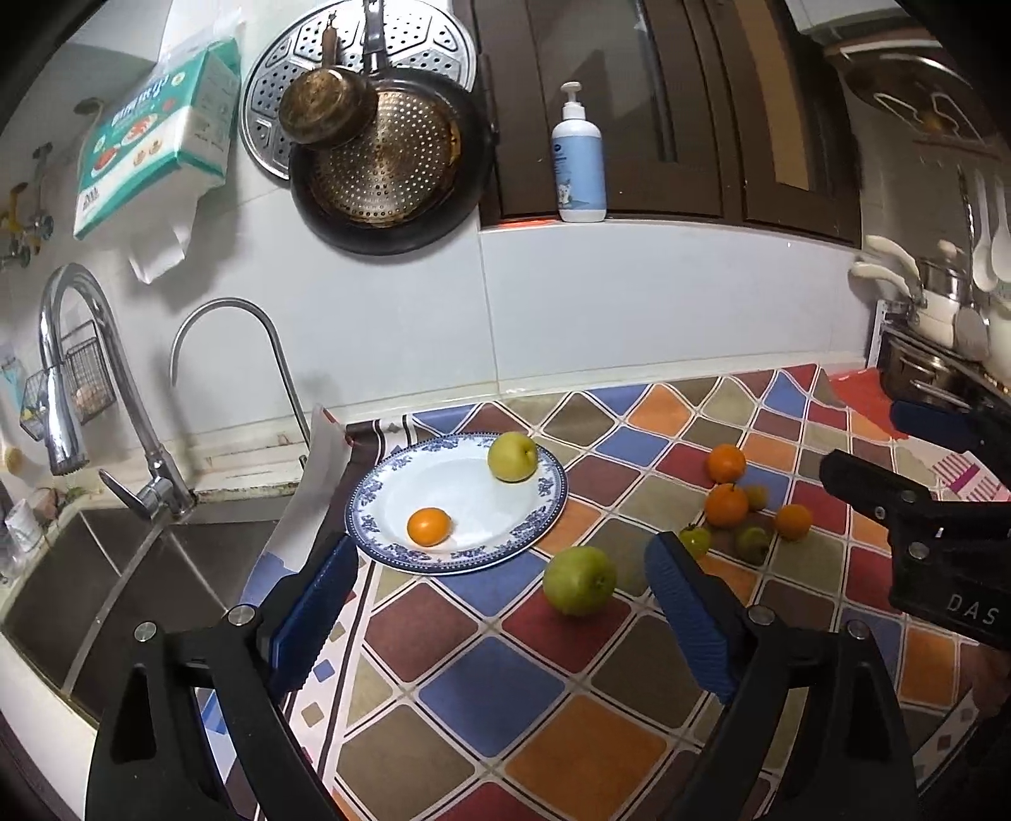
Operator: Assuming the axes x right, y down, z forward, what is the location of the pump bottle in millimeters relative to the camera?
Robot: (91, -309, 372)
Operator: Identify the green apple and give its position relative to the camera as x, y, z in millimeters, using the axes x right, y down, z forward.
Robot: (11, 28, 378)
